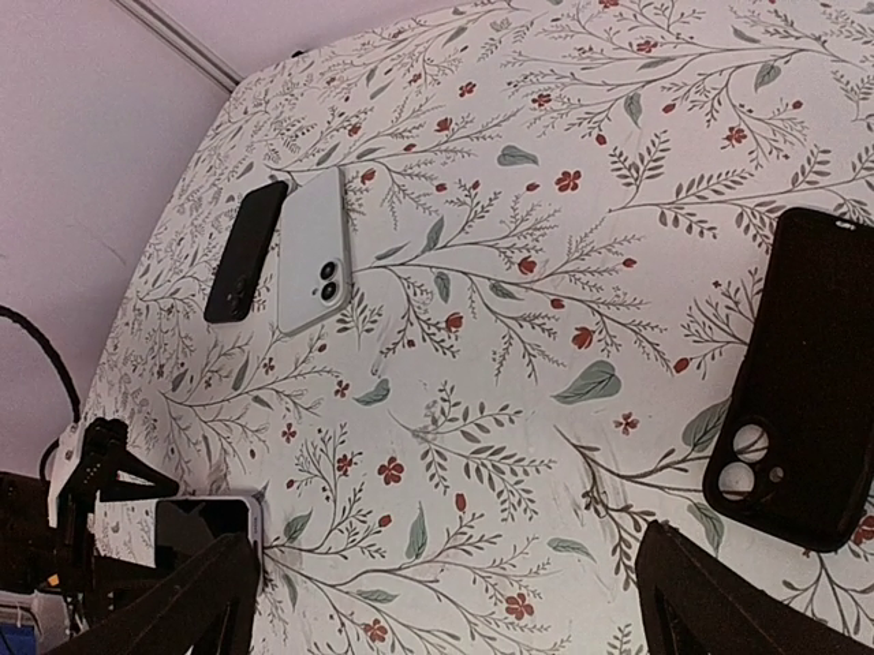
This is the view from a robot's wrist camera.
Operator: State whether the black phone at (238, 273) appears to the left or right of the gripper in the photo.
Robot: left
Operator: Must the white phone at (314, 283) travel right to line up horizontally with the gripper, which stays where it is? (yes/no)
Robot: yes
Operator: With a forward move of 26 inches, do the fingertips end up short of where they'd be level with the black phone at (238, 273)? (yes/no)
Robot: no
